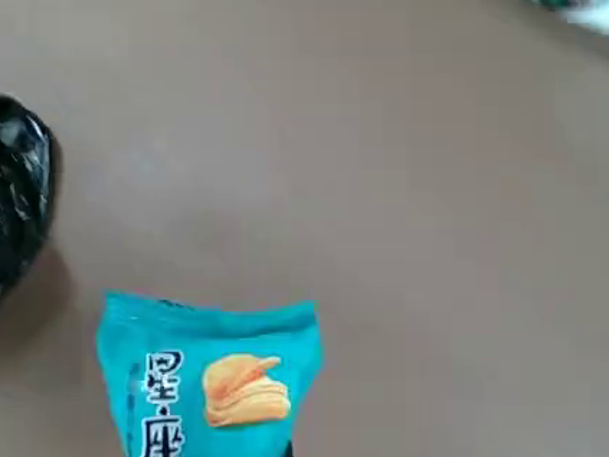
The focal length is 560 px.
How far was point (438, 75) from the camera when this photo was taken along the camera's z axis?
1.969 ft

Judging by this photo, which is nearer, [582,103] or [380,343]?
[380,343]

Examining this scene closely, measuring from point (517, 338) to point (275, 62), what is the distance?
1.232 feet

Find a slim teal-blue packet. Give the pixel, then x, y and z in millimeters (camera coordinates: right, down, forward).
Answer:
(208, 388), at (-22, 37, 124)

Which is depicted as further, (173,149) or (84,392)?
(173,149)

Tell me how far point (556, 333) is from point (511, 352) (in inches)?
1.64

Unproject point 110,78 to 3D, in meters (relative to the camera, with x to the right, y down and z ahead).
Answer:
(-0.229, -0.177, 0.648)

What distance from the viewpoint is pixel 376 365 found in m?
0.509

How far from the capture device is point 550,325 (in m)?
0.507

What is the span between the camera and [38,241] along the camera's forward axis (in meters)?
0.576

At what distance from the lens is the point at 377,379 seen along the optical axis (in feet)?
1.655

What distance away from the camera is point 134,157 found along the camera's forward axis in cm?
60.9

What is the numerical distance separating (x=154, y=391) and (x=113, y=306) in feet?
0.079

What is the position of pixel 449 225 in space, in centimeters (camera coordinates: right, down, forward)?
(13.6, -0.2, 54.5)

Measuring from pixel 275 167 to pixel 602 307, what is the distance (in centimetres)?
32.7

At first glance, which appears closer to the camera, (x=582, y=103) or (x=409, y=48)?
(x=582, y=103)

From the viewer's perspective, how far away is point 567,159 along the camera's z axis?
556 millimetres

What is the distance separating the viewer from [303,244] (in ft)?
1.819
